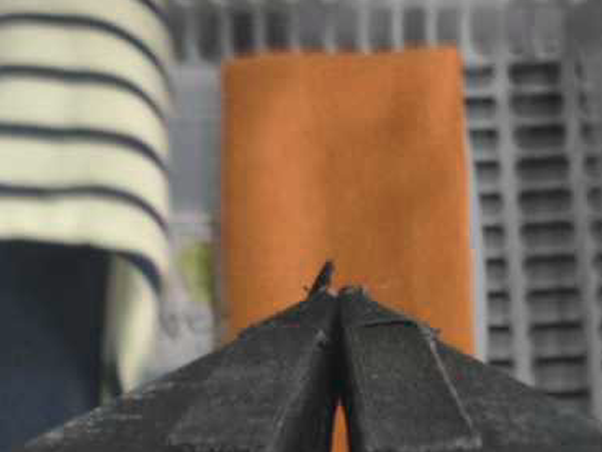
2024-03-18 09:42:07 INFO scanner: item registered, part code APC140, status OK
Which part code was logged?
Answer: APC140
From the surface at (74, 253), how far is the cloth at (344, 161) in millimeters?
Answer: Approximately 90 millimetres.
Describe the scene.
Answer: A dark, worn two-jawed gripper points at a flat orange rectangular item in the middle. Cream fabric with dark stripes and a dark navy area are on the left. A grey surface with rows of slots, like a plastic basket, shows behind and to the right.
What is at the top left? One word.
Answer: Fabric
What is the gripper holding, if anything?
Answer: Nothing visible
